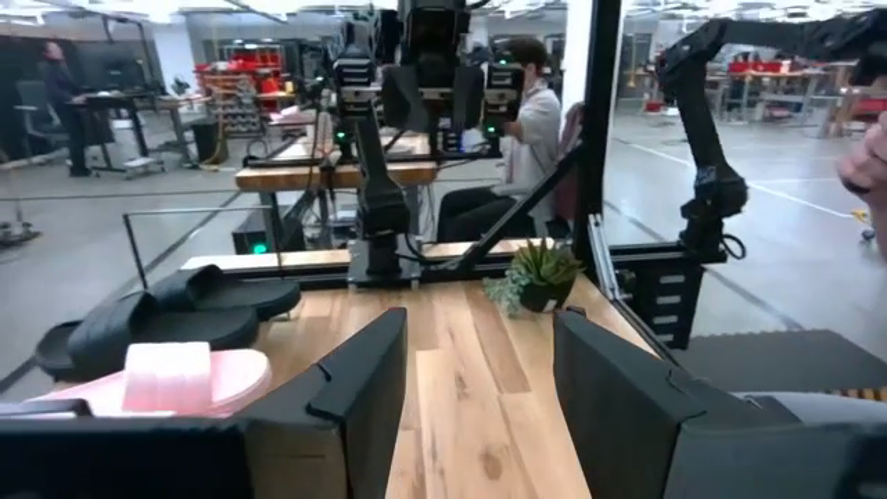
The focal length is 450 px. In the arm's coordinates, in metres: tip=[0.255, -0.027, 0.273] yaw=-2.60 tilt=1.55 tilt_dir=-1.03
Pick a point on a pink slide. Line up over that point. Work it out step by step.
Pink slide: at (187, 377)
Spot straight below the gripper: below the image
Error right in the image ≈ -0.261 m
Error up in the image ≈ 0.254 m
Image right, in the arm's axes = (cos(yaw), sin(yaw)) = (cos(-2.60), sin(-2.60)) = (-0.857, -0.516)
Image up, in the arm's axes = (-sin(yaw), cos(yaw)) = (0.516, -0.857)
Move = error right × image right + error up × image up = -0.261 × (-0.857, -0.516) + 0.254 × (0.516, -0.857) = (0.355, -0.083) m
Goal = tip + move = (0.255, -0.027) + (0.355, -0.083) = (0.610, -0.110) m
Distance to move = √(0.355² + (-0.083)²) = 0.365 m
Lined up to begin with (within 0.02 m)? 0.365 ≥ 0.02, so no
